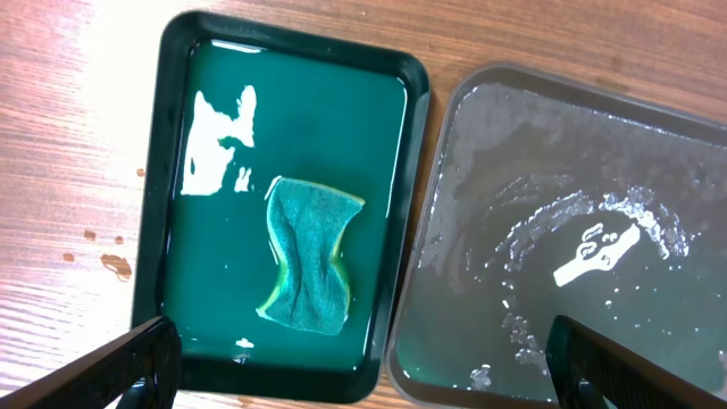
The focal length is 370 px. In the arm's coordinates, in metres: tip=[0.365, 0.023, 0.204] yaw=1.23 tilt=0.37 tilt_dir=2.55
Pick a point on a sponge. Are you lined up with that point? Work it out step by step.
Sponge: at (311, 209)
Spot straight below the gripper: (338, 227)
Offset right in the picture ≈ -0.020 m
Offset up in the picture ≈ 0.013 m
Picture right, in the arm's axes = (cos(yaw), sin(yaw)) = (cos(1.23), sin(1.23)) = (0.334, 0.942)
Picture up, in the arm's axes = (-sin(yaw), cos(yaw)) = (-0.942, 0.334)
Move = offset right · picture right + offset up · picture up = -0.020 · (0.334, 0.942) + 0.013 · (-0.942, 0.334) = (-0.019, -0.014) m
Goal = tip + move = (0.365, 0.023) + (-0.019, -0.014) = (0.346, 0.009) m
Distance to move = √((-0.019)² + (-0.014)²) = 0.024 m
Lined up (within 0.02 m)? 0.024 ≥ 0.02, so no
